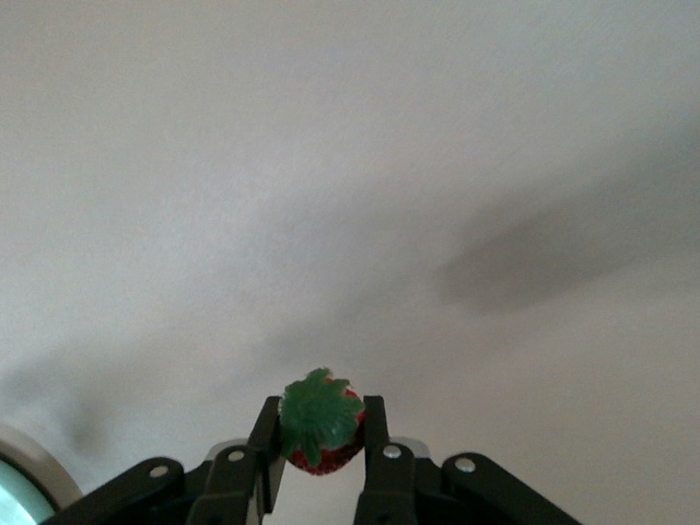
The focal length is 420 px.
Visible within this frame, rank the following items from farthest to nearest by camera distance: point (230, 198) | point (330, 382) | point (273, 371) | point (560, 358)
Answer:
point (273, 371), point (230, 198), point (560, 358), point (330, 382)

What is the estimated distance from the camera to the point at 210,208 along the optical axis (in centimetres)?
25.5

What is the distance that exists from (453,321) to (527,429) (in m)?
0.077

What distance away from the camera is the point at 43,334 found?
0.329 meters

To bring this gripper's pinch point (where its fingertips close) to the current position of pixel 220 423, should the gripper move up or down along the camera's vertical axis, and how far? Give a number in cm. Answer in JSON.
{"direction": "down", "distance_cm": 5.5}

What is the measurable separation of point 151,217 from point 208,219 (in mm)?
43

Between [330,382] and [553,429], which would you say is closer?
[330,382]

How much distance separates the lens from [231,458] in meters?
0.115

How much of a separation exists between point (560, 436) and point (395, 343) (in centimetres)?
10.4

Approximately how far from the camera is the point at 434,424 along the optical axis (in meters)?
0.252

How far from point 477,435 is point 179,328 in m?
0.204

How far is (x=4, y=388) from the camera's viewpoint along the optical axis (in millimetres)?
364

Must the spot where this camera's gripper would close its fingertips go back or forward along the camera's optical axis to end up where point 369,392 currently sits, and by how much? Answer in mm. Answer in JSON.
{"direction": "forward", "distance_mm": 96}

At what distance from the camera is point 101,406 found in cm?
33.5

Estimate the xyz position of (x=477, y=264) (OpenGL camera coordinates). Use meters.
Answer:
(0.064, 0.000, -0.217)

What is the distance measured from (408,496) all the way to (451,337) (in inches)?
5.79

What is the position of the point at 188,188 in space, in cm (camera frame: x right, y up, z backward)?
(-9.9, 4.6, -25.5)

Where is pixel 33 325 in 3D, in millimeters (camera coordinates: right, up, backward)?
(-255, -49, -335)

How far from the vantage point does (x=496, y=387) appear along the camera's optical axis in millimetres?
235

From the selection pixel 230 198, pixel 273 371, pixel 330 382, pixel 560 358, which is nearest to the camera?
pixel 330 382

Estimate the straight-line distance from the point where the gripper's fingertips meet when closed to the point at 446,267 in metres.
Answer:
0.102

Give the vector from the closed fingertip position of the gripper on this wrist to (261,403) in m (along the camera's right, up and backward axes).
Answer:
(-0.051, -0.034, -0.122)

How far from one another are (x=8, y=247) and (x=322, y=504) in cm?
30.2

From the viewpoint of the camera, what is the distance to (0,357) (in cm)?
35.5

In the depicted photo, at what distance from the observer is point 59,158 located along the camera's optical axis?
0.272 metres

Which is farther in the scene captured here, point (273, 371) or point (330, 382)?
point (273, 371)
